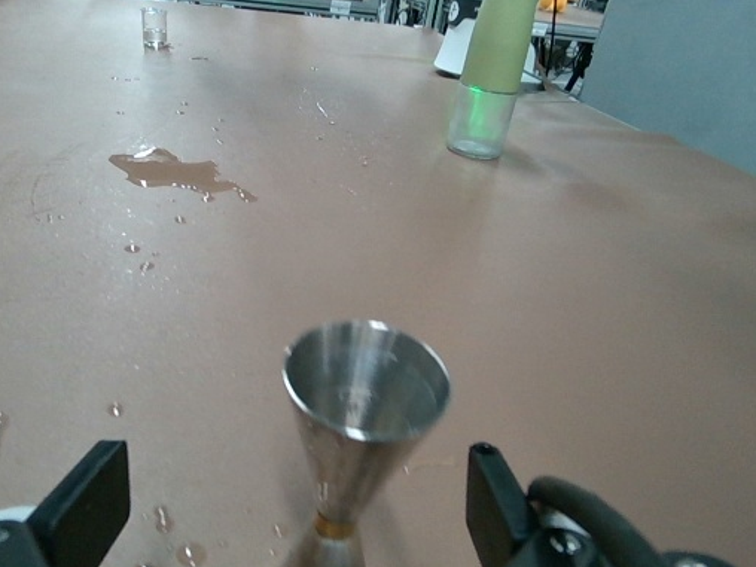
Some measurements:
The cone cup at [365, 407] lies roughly 3 centimetres from the fingertips.
